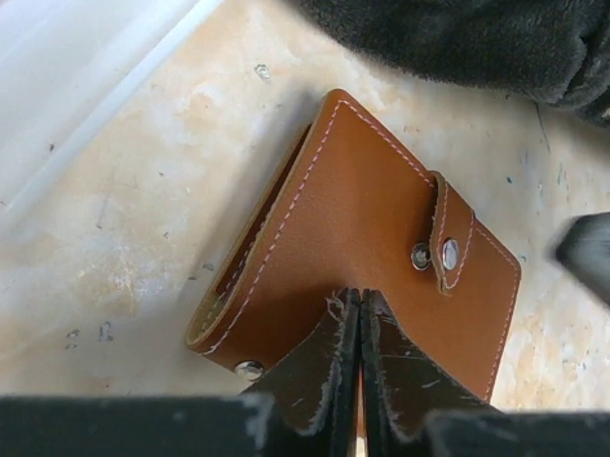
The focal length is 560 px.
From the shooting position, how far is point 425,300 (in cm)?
16.8

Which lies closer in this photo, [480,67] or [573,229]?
[573,229]

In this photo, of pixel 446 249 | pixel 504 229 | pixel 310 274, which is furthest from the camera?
pixel 504 229

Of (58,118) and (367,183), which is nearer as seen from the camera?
(58,118)

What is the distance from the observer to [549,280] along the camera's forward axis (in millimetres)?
245

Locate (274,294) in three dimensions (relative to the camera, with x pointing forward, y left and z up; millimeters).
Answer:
(136, 7, -16)

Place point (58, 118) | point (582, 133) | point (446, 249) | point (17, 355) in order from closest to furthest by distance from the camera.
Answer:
point (58, 118)
point (17, 355)
point (446, 249)
point (582, 133)

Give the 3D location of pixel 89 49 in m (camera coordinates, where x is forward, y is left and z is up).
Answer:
(0.089, 0.033, 0.027)

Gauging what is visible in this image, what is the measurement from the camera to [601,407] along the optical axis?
0.901 feet

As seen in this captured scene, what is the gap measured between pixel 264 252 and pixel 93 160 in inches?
1.68

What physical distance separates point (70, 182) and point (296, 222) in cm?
5.2

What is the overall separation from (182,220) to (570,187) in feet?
0.654

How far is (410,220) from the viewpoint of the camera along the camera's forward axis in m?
0.166

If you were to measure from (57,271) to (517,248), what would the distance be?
17.8 centimetres

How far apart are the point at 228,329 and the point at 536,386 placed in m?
0.167

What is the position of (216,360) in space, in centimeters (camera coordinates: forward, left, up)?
(13.1, 2.0, -3.1)

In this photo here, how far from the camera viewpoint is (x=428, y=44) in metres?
0.161

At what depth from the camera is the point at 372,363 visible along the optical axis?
3.68 inches

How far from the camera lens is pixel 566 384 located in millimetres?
253

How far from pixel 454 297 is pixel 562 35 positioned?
8.4cm

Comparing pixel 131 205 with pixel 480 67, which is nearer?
pixel 131 205

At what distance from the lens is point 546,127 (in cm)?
24.7

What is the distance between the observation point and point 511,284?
0.647ft
